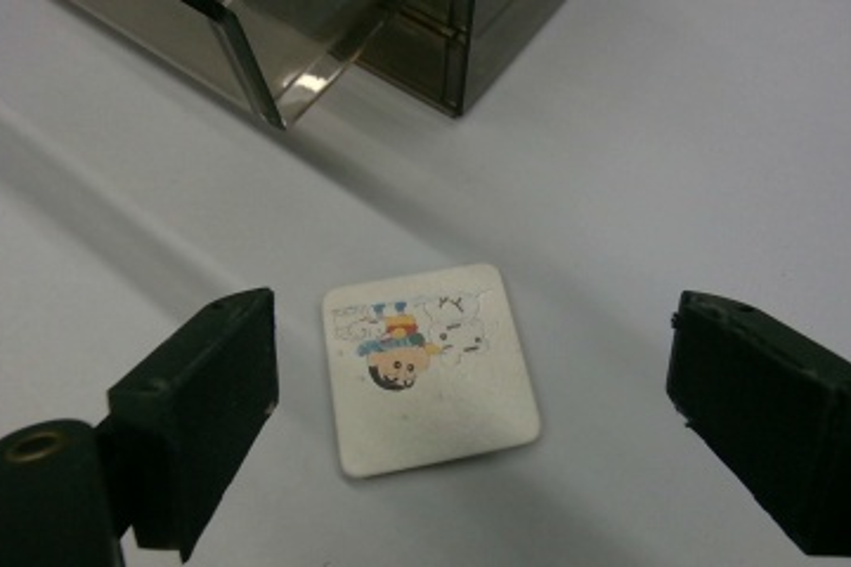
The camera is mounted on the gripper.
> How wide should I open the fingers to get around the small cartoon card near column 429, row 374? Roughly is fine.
6 centimetres
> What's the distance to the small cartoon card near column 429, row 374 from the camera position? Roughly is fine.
15 centimetres
